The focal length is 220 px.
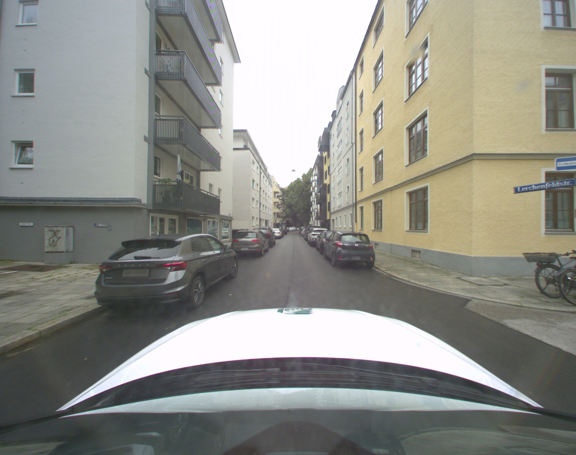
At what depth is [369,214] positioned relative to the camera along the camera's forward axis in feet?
53.5

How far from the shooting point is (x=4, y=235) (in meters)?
8.34

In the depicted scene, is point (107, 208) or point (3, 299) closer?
point (3, 299)

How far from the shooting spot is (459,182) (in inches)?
297

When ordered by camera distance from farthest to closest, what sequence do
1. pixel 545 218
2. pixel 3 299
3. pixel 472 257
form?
1. pixel 545 218
2. pixel 472 257
3. pixel 3 299

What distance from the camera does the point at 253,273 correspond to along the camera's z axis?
7.43 meters

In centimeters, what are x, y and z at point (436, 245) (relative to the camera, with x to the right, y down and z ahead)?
(590, 79, 881)

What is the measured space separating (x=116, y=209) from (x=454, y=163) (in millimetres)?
12710

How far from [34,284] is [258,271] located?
5.90 m

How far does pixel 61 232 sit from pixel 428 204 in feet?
47.6

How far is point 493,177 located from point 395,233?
5.67 m

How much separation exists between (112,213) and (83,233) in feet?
4.44

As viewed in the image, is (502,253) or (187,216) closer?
(502,253)

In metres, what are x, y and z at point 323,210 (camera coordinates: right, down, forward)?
(5.40, -2.57, 36.63)

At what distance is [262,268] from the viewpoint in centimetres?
821

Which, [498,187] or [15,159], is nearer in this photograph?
[498,187]

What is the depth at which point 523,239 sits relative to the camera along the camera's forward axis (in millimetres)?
7013

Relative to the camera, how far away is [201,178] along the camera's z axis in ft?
47.8

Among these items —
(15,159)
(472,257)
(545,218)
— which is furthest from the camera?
(15,159)

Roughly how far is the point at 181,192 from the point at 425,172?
10.6m

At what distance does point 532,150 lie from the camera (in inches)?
277

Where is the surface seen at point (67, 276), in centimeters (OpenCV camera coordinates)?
(-669, 149, 642)

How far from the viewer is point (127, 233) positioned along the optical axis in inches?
327
